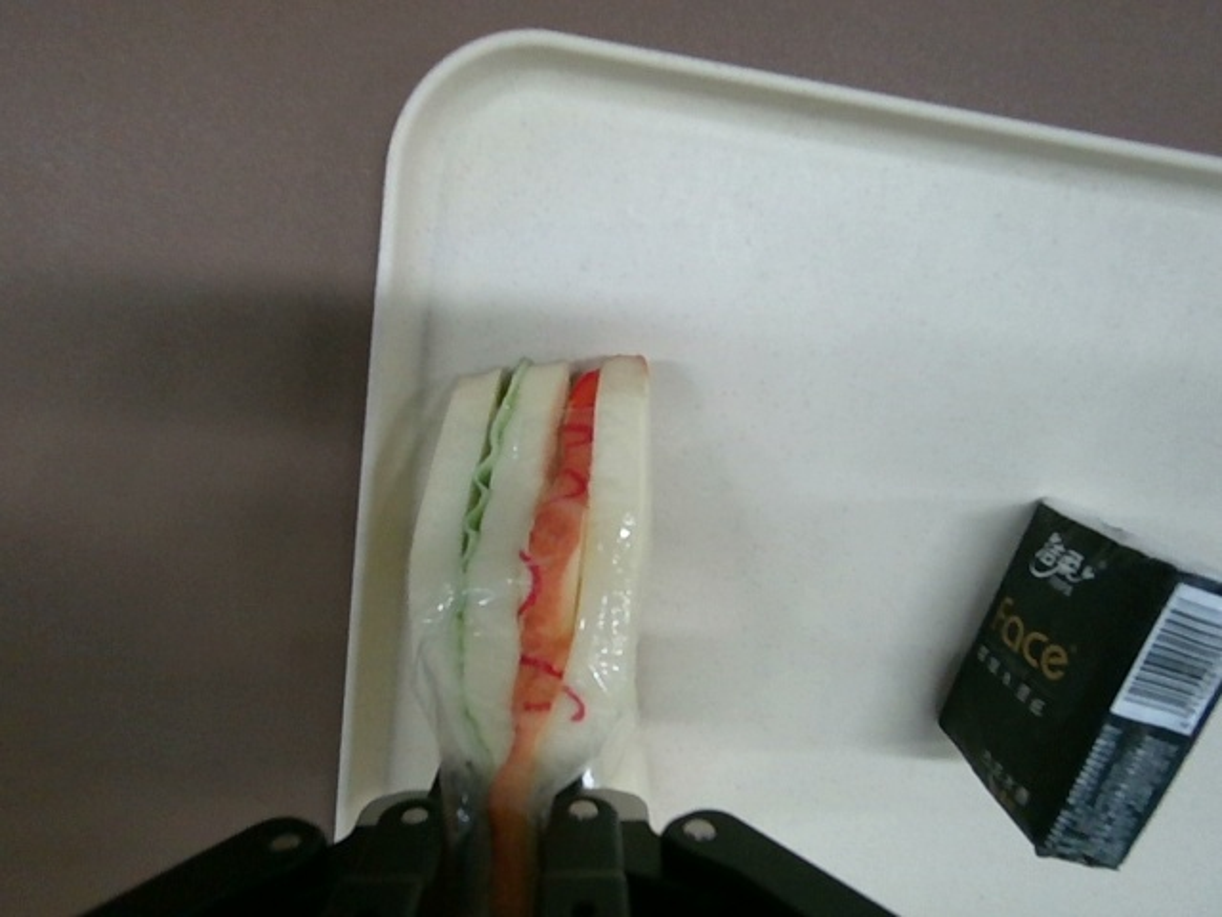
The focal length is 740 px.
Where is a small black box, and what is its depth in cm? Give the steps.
Position in the image: (1100, 679)
Endpoints: (1019, 827), (1150, 557)
Span in pixels = √((1150 − 1019)² + (827 − 557)²) = 300 px
Actual span ≈ 6.9 cm
Distance from the camera = focal length × actual span ÷ span in pixels = 740 × 6.9 ÷ 300 = 17.0 cm
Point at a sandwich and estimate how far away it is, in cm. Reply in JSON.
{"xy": [535, 572], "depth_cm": 13.3}
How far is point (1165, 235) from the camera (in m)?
0.190
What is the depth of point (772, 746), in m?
0.219
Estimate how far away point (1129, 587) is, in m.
0.163
